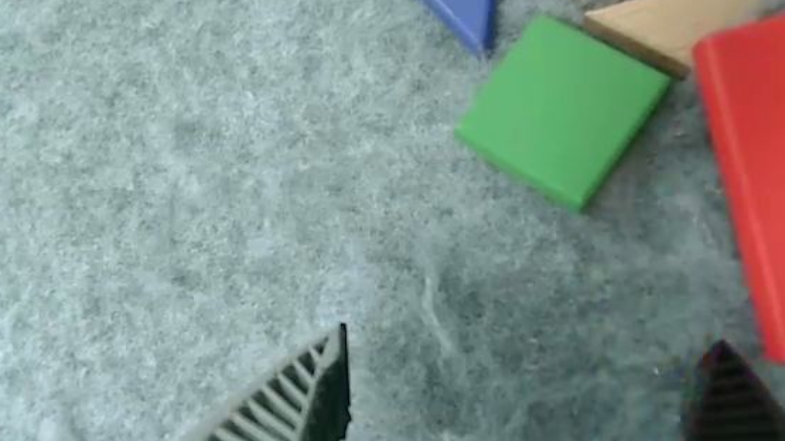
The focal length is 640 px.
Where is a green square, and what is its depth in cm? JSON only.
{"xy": [560, 108], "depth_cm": 14.3}
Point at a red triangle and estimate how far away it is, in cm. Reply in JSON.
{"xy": [781, 77], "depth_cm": 12.8}
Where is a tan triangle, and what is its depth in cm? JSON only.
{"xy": [658, 27], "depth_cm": 14.3}
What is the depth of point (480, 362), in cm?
14.8
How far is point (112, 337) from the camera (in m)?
0.173
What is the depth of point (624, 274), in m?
0.143
